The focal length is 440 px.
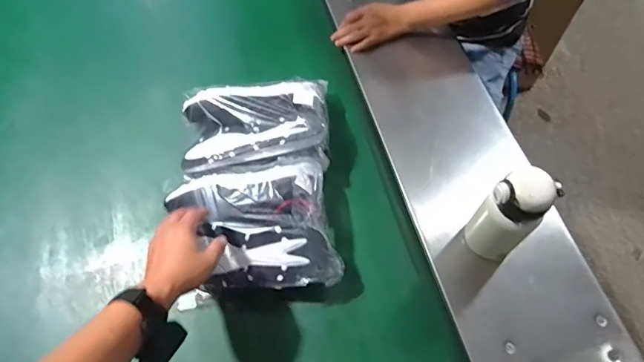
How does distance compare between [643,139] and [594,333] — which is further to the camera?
[643,139]

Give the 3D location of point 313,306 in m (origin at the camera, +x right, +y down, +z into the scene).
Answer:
(-0.014, 0.205, 0.720)

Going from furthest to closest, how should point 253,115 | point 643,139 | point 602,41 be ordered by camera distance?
point 602,41 > point 643,139 > point 253,115

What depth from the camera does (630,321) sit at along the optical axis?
1389 mm

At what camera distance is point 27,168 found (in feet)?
3.018

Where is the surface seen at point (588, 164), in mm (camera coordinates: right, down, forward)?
(981, -61, 1626)

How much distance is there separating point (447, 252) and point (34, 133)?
0.896 metres

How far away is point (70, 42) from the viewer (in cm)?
117.5

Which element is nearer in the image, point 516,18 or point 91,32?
point 516,18

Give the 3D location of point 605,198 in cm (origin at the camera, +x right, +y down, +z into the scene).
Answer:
(99.4, 6.1, 155.2)

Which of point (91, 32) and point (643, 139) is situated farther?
point (643, 139)

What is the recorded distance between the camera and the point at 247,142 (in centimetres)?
79.9

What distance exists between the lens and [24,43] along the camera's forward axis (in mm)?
1093

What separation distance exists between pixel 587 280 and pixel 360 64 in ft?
1.966

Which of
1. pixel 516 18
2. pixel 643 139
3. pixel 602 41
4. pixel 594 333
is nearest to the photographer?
pixel 594 333

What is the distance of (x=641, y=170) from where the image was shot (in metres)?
1.677

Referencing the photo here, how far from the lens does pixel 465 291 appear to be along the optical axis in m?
0.701

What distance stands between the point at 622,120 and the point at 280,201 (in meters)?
1.688

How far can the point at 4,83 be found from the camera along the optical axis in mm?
1003

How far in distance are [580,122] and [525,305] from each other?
51.24 inches

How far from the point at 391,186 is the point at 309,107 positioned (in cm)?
20.6

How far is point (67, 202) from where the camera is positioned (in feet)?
3.002

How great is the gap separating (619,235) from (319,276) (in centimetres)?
128.5
